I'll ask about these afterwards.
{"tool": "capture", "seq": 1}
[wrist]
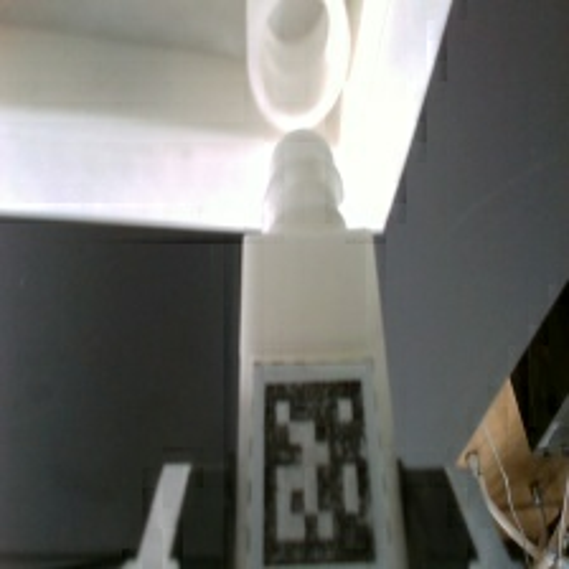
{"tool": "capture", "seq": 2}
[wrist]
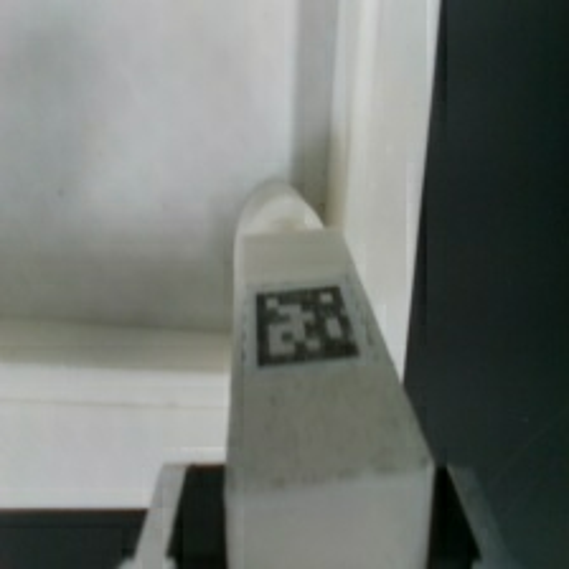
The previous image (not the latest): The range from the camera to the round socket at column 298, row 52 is 14.0 centimeters.
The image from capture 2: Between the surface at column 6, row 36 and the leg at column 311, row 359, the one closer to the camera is the leg at column 311, row 359.
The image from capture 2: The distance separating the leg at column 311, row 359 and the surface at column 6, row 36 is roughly 11.8 centimeters.
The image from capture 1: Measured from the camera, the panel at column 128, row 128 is 13.8 centimeters away.
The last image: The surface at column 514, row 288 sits 18.7 centimeters from the camera.
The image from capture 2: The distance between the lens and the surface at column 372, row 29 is 12.7 centimeters.
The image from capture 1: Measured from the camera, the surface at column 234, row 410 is 28.5 centimeters away.
